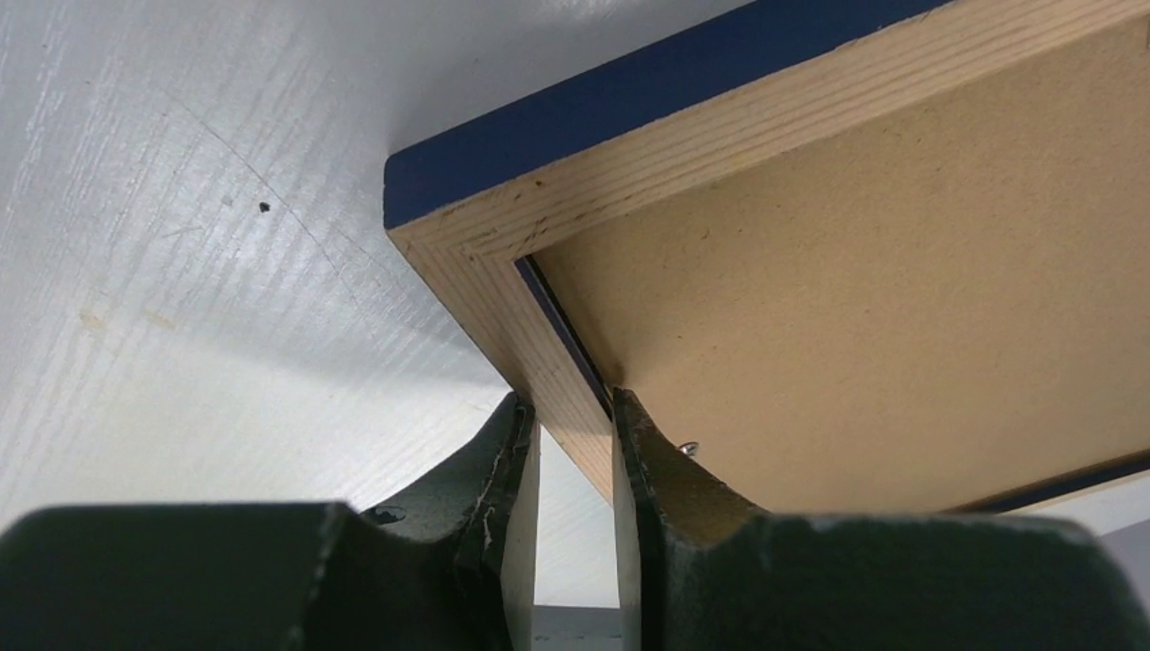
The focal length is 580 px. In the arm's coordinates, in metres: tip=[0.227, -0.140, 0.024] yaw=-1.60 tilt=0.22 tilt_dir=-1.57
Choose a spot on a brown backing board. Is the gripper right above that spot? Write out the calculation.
Brown backing board: pixel (864, 312)
Spot straight below the gripper: (569, 402)
Error right in the picture ≈ 0.079 m
Error up in the picture ≈ 0.015 m
Picture right, in the arm's axes = (cos(yaw), sin(yaw)) = (cos(-1.60), sin(-1.60)) = (-0.029, -1.000)
Picture up, in the arm's axes = (-sin(yaw), cos(yaw)) = (1.000, -0.029)
Move = error right * picture right + error up * picture up = 0.079 * (-0.029, -1.000) + 0.015 * (1.000, -0.029) = (0.013, -0.079) m
New position = tip + move = (0.227, -0.140) + (0.013, -0.079) = (0.240, -0.219) m
Length of the move = sqrt(0.013^2 + (-0.079)^2) = 0.080 m
Lined up (within 0.02 m)? 0.080 >= 0.02, so no
